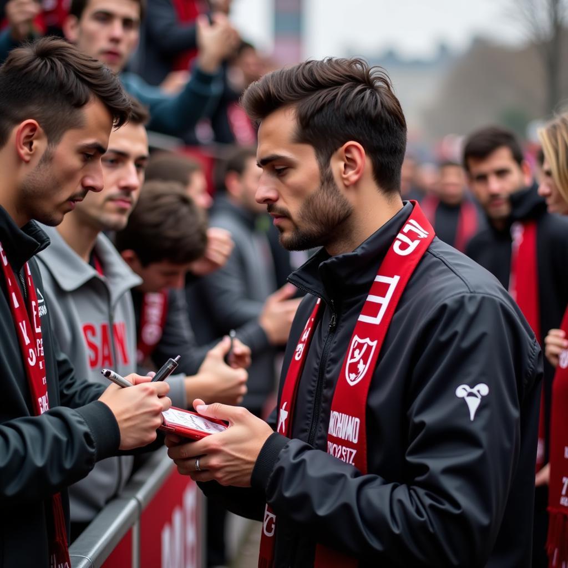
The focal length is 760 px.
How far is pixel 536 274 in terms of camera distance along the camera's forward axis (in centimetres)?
416

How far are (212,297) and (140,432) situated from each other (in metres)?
3.06

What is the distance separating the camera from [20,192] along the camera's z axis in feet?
7.16

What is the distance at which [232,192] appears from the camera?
6062mm

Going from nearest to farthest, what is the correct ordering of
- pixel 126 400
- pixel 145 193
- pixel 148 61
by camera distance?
1. pixel 126 400
2. pixel 145 193
3. pixel 148 61

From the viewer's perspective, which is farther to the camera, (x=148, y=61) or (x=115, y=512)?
(x=148, y=61)

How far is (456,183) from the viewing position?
34.5 feet

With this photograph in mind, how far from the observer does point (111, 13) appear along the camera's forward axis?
4.52 meters

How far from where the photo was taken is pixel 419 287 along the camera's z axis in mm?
2074

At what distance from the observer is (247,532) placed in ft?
20.4

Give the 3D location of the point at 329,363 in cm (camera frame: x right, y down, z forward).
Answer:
(13, 23, 219)

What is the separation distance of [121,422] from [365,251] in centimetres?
83

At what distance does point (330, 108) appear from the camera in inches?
86.7

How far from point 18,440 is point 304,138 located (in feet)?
3.71

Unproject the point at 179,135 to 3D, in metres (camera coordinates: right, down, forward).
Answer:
(-0.89, -1.26, 6.50)

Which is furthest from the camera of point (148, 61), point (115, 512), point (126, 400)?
point (148, 61)

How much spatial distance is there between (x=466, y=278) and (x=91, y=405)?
42.2 inches

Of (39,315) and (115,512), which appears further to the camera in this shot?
(115,512)

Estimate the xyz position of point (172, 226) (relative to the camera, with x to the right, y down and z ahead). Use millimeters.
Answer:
(-541, -279, 3711)

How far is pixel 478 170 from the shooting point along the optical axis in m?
5.31

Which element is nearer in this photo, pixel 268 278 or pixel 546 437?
pixel 546 437

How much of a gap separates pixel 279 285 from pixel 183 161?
1844 mm

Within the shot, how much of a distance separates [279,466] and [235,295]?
321 centimetres
